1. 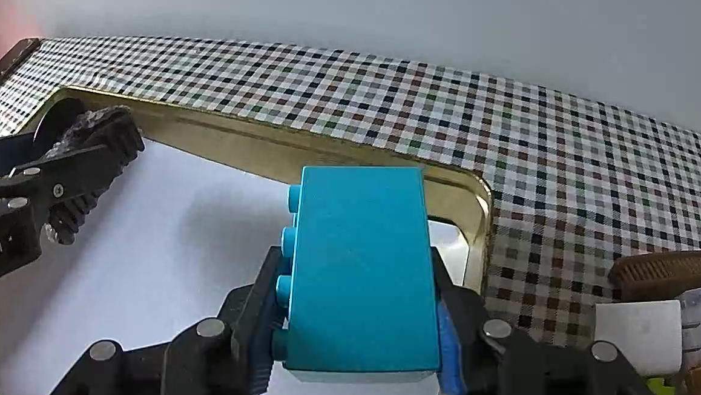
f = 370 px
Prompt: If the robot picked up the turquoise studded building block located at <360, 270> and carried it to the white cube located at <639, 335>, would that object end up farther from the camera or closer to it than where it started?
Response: farther

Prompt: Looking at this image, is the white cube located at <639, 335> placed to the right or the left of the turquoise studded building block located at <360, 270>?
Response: right

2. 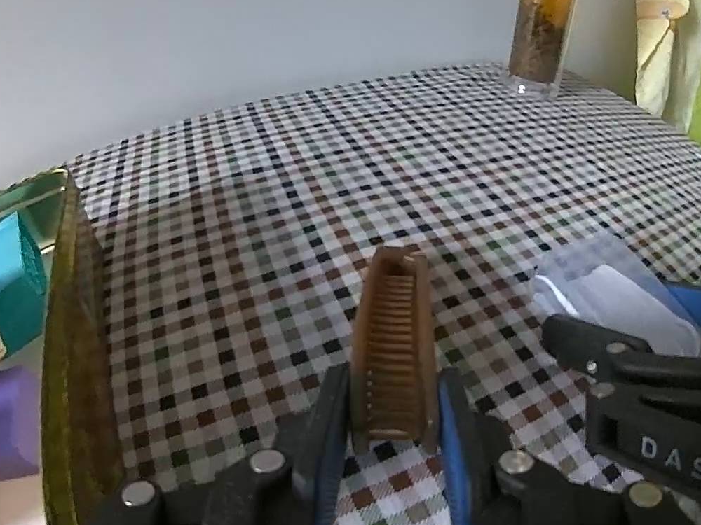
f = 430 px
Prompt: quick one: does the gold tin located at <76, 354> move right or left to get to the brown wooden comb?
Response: right

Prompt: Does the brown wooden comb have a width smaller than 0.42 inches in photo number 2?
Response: nope

